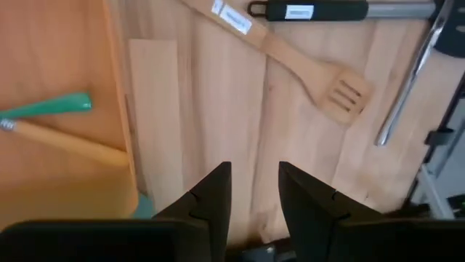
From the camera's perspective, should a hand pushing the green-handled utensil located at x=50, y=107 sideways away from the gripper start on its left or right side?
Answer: Right.
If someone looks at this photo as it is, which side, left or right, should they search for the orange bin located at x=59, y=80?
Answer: Left.
